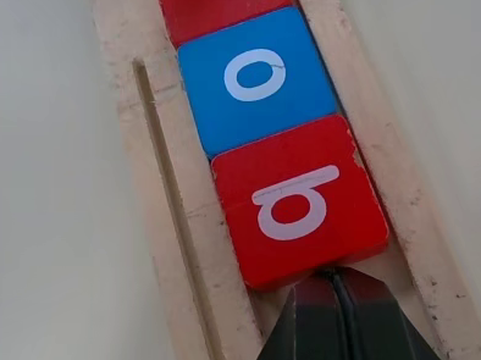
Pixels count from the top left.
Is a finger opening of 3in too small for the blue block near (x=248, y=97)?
Nope.

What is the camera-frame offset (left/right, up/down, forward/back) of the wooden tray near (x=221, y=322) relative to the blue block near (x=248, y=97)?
Left: 0.2in, down: 1.9in and back: 0.3in.

